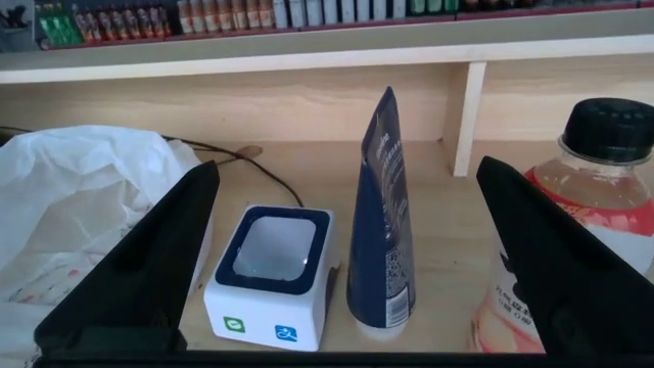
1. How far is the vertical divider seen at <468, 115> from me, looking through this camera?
414mm.
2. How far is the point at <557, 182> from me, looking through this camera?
159mm.
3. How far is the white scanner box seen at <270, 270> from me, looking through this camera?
285mm.
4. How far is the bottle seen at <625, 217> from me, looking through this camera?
136mm.
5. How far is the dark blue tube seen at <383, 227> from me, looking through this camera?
197mm.
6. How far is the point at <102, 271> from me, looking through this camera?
71mm.
